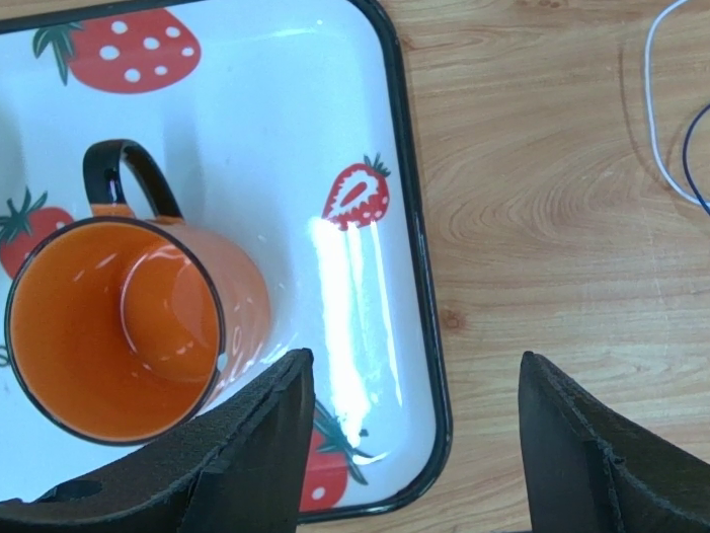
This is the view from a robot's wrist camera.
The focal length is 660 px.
**Question:** distance camera the spot at <58, 245>
Round it. Tell me briefly.
**Answer:** Estimated at 10 inches.

**Question:** distance camera the spot at <401, 75>
Round it. Tell me briefly.
**Answer:** Estimated at 13 inches.

**Question:** distance camera the spot at <487, 484>
Round it. Tell me briefly.
**Answer:** Estimated at 13 inches.

**Question:** distance camera the spot at <627, 374>
Round it. Tell me briefly.
**Answer:** Estimated at 13 inches.

**Question:** distance camera the spot at <492, 181>
Round it. Tell me briefly.
**Answer:** Estimated at 13 inches.

**Question:** distance camera the spot at <392, 256>
Round it. Tell me briefly.
**Answer:** Estimated at 13 inches.

**Question:** Report the point-to-point distance between the spot at <627, 374> and the spot at <392, 256>. Round it. Tell me briefly.
**Answer:** About 5 inches.

